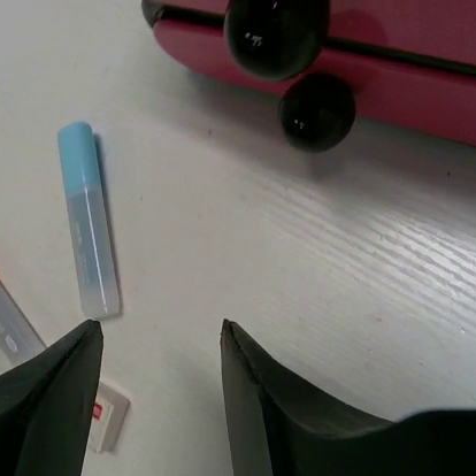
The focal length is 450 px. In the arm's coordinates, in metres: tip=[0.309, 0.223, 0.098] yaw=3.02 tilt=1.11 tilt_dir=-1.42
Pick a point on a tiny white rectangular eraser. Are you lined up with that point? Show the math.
Tiny white rectangular eraser: at (112, 405)
Spot straight below the gripper: (248, 338)
Error right in the image ≈ -0.072 m
Error up in the image ≈ -0.035 m
Image right, in the arm's axes = (cos(yaw), sin(yaw)) = (cos(3.02), sin(3.02)) = (-0.993, 0.121)
Image up, in the arm's axes = (-sin(yaw), cos(yaw)) = (-0.121, -0.993)
Move = error right × image right + error up × image up = -0.072 × (-0.993, 0.121) + (-0.035) × (-0.121, -0.993) = (0.076, 0.026) m
Goal = tip + move = (0.309, 0.223) + (0.076, 0.026) = (0.385, 0.249) m
Length of the move = √(0.076² + 0.026²) = 0.080 m
Lined up (within 0.02 m)? 0.080 ≥ 0.02, so no
